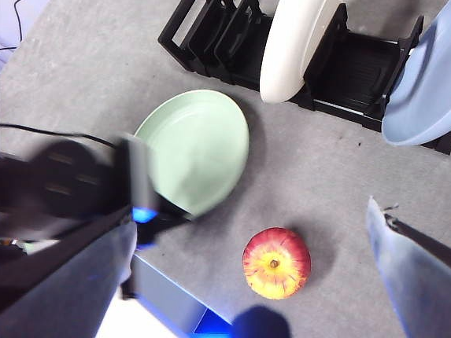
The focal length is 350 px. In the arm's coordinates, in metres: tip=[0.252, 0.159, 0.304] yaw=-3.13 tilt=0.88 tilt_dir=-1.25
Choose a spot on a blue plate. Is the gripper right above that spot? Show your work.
Blue plate: at (441, 71)
Where the gripper would land: (342, 285)
Error right in the picture ≈ 0.130 m
Error up in the picture ≈ 0.208 m
Picture right, in the arm's axes = (cos(yaw), sin(yaw)) = (cos(-3.13), sin(-3.13)) = (-1.000, -0.012)
Picture up, in the arm's axes = (-sin(yaw), cos(yaw)) = (0.012, -1.000)
Move = error right × picture right + error up × picture up = 0.130 × (-1.000, -0.012) + 0.208 × (0.012, -1.000) = (-0.128, -0.210) m
New position = tip + move = (0.252, 0.159) + (-0.128, -0.210) = (0.124, -0.051) m
Distance to move = √((-0.128)² + (-0.210)²) = 0.246 m
Lined up (within 0.02 m)? 0.246 ≥ 0.02, so no
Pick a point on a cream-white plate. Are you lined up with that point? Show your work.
Cream-white plate: at (303, 24)
Where the gripper would land: (342, 285)
Error right in the picture ≈ 0.006 m, ignoring height (the point only appears left of the landing spot because of the viewpoint)
Error up in the picture ≈ 0.202 m
Picture right, in the arm's axes = (cos(yaw), sin(yaw)) = (cos(-3.13), sin(-3.13)) = (-1.000, -0.012)
Picture up, in the arm's axes = (-sin(yaw), cos(yaw)) = (0.012, -1.000)
Move = error right × picture right + error up × picture up = 0.006 × (-1.000, -0.012) + 0.202 × (0.012, -1.000) = (-0.004, -0.202) m
New position = tip + move = (0.252, 0.159) + (-0.004, -0.202) = (0.248, -0.043) m
Distance to move = √((-0.004)² + (-0.202)²) = 0.202 m
Lined up (within 0.02 m)? 0.202 ≥ 0.02, so no
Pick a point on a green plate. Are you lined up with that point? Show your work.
Green plate: at (197, 150)
Where the gripper would land: (342, 285)
Error right in the picture ≈ -0.188 m
Error up in the picture ≈ 0.185 m
Picture right, in the arm's axes = (cos(yaw), sin(yaw)) = (cos(-3.13), sin(-3.13)) = (-1.000, -0.012)
Picture up, in the arm's axes = (-sin(yaw), cos(yaw)) = (0.012, -1.000)
Move = error right × picture right + error up × picture up = -0.188 × (-1.000, -0.012) + 0.185 × (0.012, -1.000) = (0.190, -0.183) m
New position = tip + move = (0.252, 0.159) + (0.190, -0.183) = (0.442, -0.024) m
Distance to move = √(0.190² + (-0.183)²) = 0.264 m
Lined up (within 0.02 m)? 0.264 ≥ 0.02, so no
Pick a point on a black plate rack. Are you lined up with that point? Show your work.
Black plate rack: at (225, 35)
Where the gripper would land: (342, 285)
Error right in the picture ≈ -0.112 m
Error up in the picture ≈ 0.305 m
Picture right, in the arm's axes = (cos(yaw), sin(yaw)) = (cos(-3.13), sin(-3.13)) = (-1.000, -0.012)
Picture up, in the arm's axes = (-sin(yaw), cos(yaw)) = (0.012, -1.000)
Move = error right × picture right + error up × picture up = -0.112 × (-1.000, -0.012) + 0.305 × (0.012, -1.000) = (0.116, -0.304) m
New position = tip + move = (0.252, 0.159) + (0.116, -0.304) = (0.368, -0.145) m
Distance to move = √(0.116² + (-0.304)²) = 0.325 m
Lined up (within 0.02 m)? 0.325 ≥ 0.02, so no
